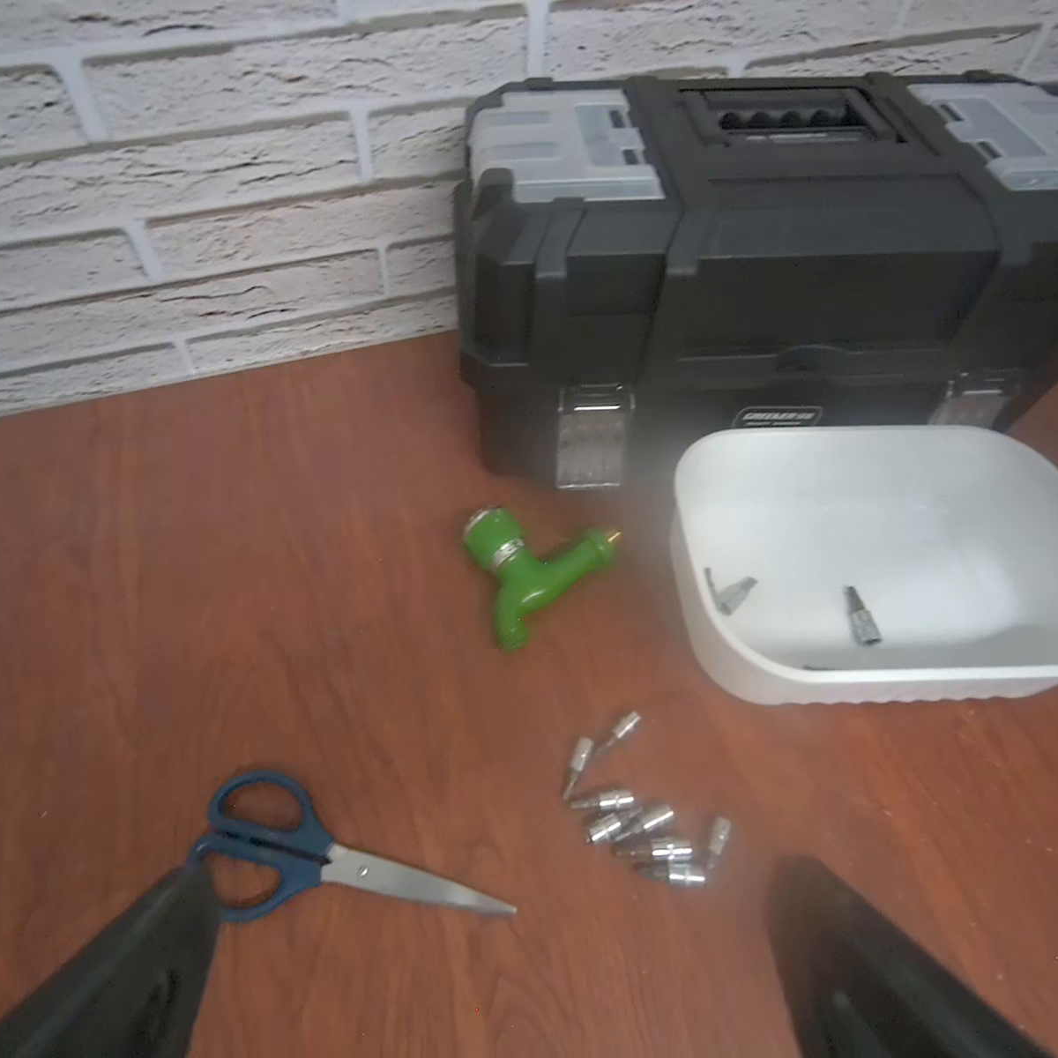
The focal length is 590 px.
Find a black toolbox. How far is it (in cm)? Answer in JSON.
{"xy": [837, 251], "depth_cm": 31.9}
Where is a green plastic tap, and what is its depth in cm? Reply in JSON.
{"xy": [531, 582], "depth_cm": 37.4}
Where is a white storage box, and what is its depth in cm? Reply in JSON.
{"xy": [936, 516], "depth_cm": 42.6}
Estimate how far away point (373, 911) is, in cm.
29.9
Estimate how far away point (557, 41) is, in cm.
43.4
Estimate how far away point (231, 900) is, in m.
0.30
